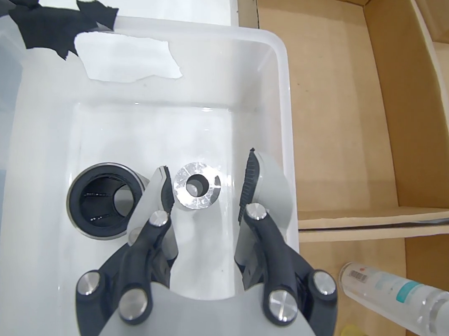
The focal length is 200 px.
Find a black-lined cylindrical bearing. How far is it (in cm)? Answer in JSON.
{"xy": [101, 200], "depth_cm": 15.6}
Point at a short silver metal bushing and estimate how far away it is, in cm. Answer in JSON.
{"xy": [198, 185], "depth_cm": 16.7}
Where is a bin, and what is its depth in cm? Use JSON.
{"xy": [207, 31], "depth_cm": 13.2}
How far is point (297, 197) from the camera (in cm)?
22.4
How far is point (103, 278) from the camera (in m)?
0.069
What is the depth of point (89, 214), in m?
0.136
